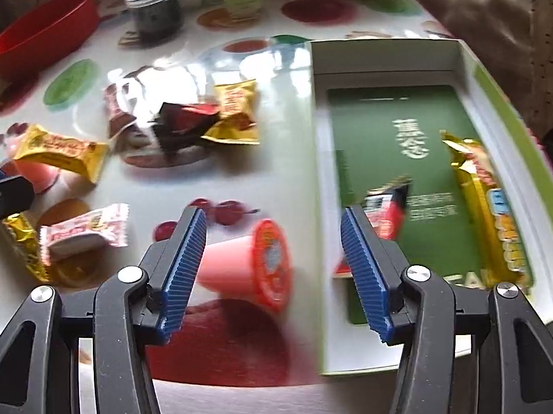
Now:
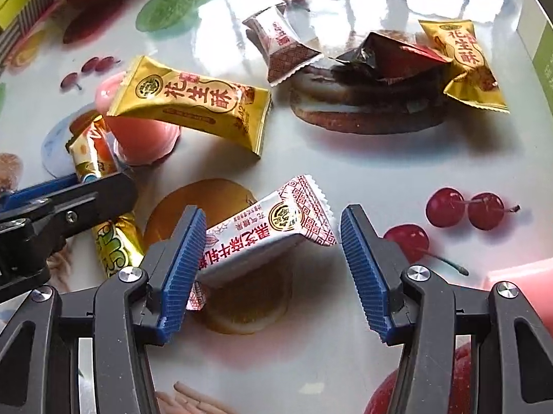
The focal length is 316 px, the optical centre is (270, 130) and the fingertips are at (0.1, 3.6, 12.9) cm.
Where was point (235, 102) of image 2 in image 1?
[81, 151]
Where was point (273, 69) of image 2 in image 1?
[111, 129]
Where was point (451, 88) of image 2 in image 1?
[211, 132]
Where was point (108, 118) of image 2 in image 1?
[14, 161]
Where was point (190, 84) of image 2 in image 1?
[57, 141]
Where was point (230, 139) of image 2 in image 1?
[81, 174]
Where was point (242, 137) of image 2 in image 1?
[85, 172]
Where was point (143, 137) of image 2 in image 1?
[37, 175]
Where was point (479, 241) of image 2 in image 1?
[220, 232]
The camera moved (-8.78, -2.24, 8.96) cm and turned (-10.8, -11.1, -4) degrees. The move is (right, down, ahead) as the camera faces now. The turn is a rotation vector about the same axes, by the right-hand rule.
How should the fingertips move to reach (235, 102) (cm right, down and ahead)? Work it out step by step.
Match in image 1: (81, 151)
Lens distortion: too large to triangulate
Depth ≈ 15.1 cm
Right of the camera = (x - centre x) × depth / focal length = (235 - 270) × 15.1 / 316 = -1.7 cm
Down from the camera = (y - centre y) × depth / focal length = (102 - 130) × 15.1 / 316 = -1.3 cm
From the fingertips = (right, down, depth) - fingertips = (-1.7, -1.3, 15.1) - (0.1, 3.6, 12.9) = (-1.8, -4.9, 2.2) cm
Would closing now pinch that exact spot? no
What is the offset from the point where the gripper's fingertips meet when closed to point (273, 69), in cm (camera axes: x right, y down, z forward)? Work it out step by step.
Match in image 1: (111, 129)
Lens distortion: too large to triangulate
Depth ≈ 17.6 cm
Right of the camera = (x - centre x) × depth / focal length = (273 - 270) × 17.6 / 316 = 0.2 cm
Down from the camera = (y - centre y) × depth / focal length = (69 - 130) × 17.6 / 316 = -3.4 cm
From the fingertips = (right, down, depth) - fingertips = (0.2, -3.4, 17.6) - (0.1, 3.6, 12.9) = (0.1, -7.0, 4.7) cm
Would closing now pinch that exact spot? no
